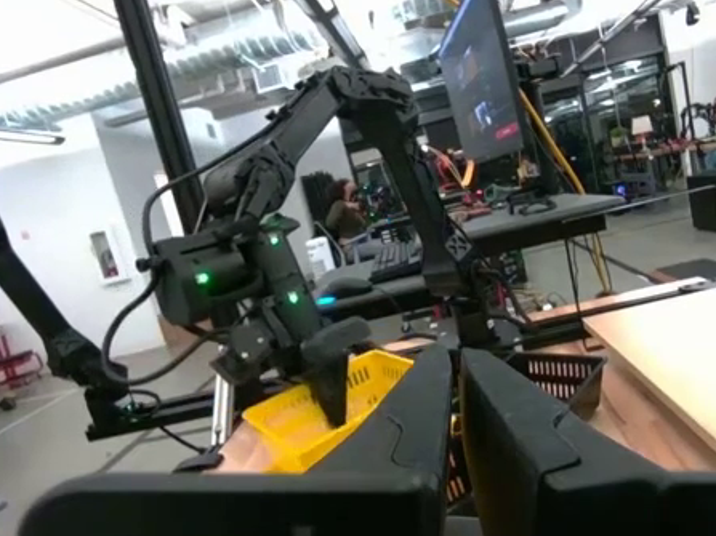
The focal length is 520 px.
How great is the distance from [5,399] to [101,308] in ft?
3.295

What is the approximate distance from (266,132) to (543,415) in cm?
49.9

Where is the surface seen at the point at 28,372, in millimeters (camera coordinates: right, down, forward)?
(-2538, 809, 4259)

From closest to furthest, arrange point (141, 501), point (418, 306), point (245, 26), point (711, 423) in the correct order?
point (141, 501) < point (711, 423) < point (418, 306) < point (245, 26)

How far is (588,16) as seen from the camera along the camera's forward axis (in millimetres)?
4436

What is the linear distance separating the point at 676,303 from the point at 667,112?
456.0 centimetres

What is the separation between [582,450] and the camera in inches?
2.36

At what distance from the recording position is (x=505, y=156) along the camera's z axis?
122.3cm

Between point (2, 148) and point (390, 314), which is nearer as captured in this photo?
point (390, 314)

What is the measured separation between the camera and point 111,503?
36 millimetres

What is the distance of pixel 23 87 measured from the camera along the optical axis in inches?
166.18

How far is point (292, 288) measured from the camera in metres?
0.499

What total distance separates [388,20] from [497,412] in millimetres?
4627

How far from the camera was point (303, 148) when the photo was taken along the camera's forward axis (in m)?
0.552

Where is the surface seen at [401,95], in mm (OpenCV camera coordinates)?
(56, -218, 654)

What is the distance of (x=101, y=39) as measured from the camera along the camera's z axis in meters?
3.971

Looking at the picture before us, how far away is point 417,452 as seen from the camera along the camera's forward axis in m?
0.062

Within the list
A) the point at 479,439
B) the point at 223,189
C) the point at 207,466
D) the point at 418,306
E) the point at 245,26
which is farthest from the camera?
the point at 245,26

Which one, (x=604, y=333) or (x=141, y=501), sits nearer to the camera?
(x=141, y=501)

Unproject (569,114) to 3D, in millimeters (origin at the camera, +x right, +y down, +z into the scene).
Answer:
(1879, -1365, 4446)

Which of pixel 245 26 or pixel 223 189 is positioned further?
pixel 245 26

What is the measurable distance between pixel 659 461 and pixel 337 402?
29.2 cm

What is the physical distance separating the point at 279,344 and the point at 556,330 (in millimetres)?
441
